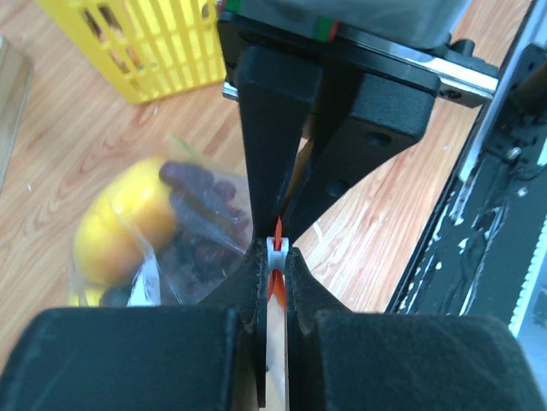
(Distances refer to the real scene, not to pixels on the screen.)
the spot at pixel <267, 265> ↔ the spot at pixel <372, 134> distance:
6 centimetres
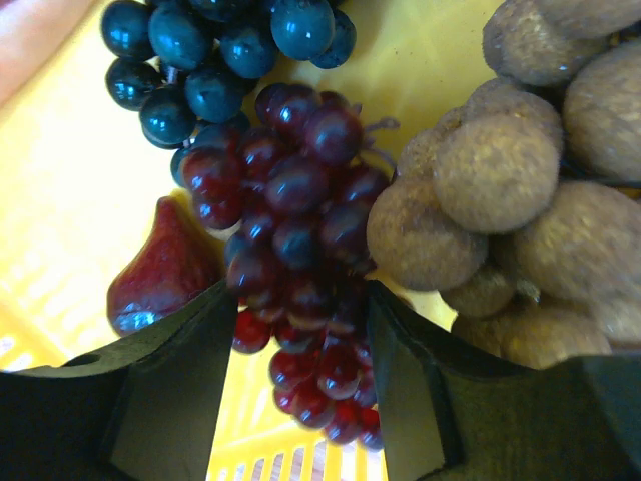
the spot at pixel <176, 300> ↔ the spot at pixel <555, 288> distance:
14 centimetres
